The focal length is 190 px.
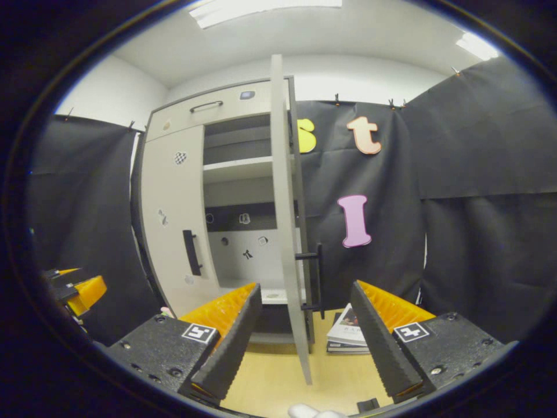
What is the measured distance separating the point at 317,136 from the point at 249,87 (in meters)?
0.613

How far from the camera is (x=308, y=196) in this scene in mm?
984

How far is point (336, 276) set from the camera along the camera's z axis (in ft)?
3.229

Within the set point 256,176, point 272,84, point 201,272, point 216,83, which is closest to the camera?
point 272,84

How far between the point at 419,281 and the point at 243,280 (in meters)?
1.123

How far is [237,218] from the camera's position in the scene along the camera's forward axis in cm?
83.0

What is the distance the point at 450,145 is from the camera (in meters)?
0.583

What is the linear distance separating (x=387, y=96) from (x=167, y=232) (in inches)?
61.29

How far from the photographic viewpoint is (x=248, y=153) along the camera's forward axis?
76.5cm

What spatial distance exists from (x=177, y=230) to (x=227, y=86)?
537 millimetres

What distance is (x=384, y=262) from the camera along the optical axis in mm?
949

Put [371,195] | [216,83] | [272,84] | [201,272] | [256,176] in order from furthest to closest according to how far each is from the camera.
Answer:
[216,83] → [371,195] → [256,176] → [201,272] → [272,84]

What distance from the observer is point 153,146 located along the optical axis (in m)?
0.501

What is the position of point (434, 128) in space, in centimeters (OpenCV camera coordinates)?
(83.6, -52.3, 66.1)

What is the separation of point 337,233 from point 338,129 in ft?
2.289

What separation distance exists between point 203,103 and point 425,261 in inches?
58.66

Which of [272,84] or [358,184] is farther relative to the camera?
[358,184]

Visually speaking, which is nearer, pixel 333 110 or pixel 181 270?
pixel 181 270

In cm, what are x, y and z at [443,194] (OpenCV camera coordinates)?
(87.2, -10.0, 70.2)

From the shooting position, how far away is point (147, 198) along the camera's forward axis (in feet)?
1.628

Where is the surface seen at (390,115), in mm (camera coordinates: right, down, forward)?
(717, -723, 933)

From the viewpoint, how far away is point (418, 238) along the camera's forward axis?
903 millimetres

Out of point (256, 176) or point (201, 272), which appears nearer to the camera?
point (201, 272)
